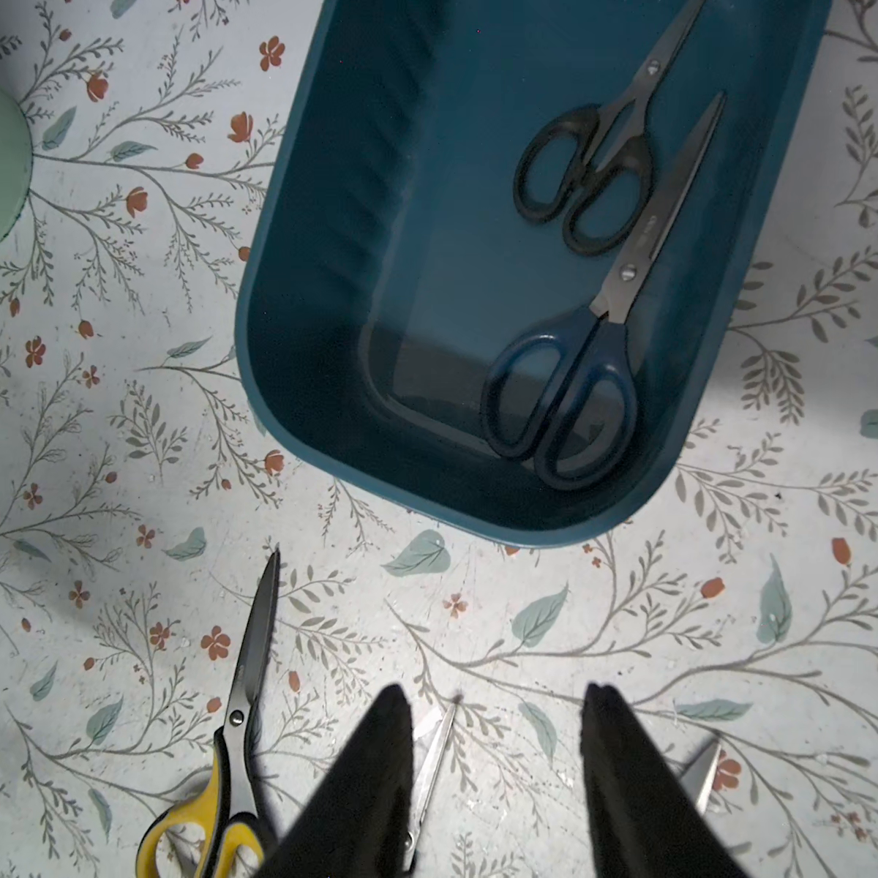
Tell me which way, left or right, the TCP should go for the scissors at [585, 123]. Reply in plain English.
Horizontally, the scissors at [585, 123] are offset from the gripper to the right.
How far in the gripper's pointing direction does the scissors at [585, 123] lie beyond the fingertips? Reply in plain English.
Counting only the direction the gripper points, the scissors at [585, 123] are ahead of the jaw tips by 7.4 inches.
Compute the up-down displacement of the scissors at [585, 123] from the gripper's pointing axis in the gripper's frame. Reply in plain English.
To bring the jaws onto the scissors at [585, 123] vertically in the wrist view, the gripper should travel 4.1 inches up.
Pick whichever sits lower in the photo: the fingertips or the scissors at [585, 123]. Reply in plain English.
In the photo, the fingertips appear lower than the scissors at [585, 123].
